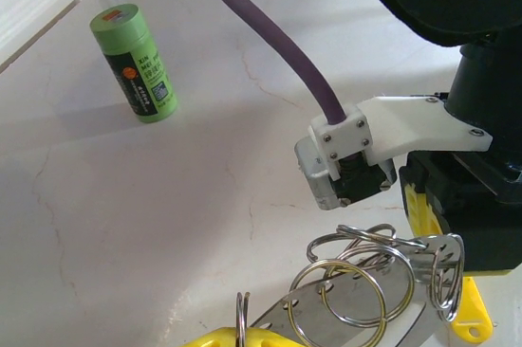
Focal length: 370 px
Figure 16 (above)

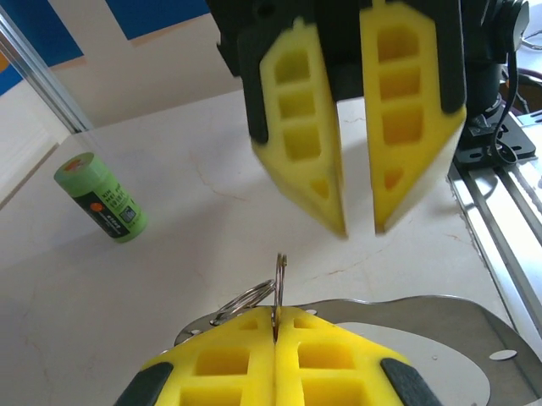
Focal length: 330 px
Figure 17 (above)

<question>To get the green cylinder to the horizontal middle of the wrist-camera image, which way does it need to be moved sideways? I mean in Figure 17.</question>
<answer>Right.</answer>
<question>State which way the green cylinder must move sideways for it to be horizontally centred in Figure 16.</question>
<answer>Right.</answer>
